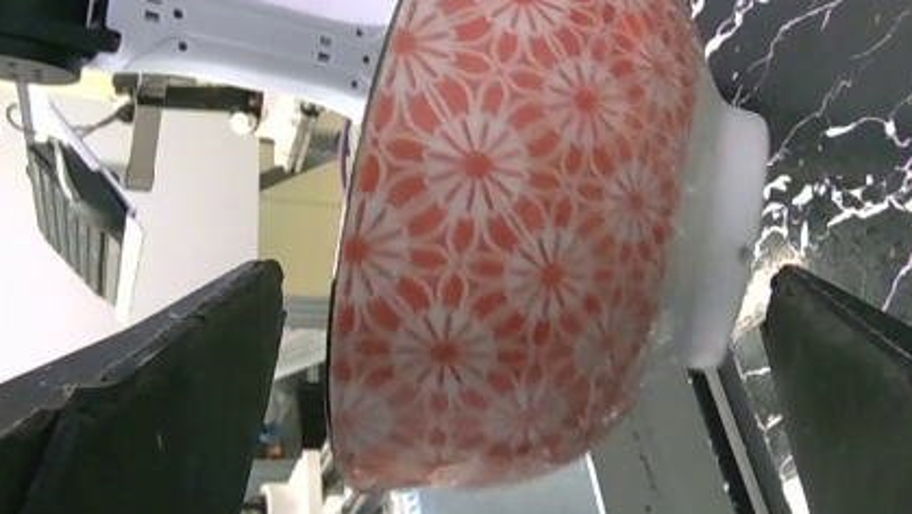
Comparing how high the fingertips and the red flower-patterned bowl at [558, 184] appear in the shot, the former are lower.
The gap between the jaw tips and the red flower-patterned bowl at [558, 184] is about 1.5 in.
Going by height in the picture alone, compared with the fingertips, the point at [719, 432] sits lower.
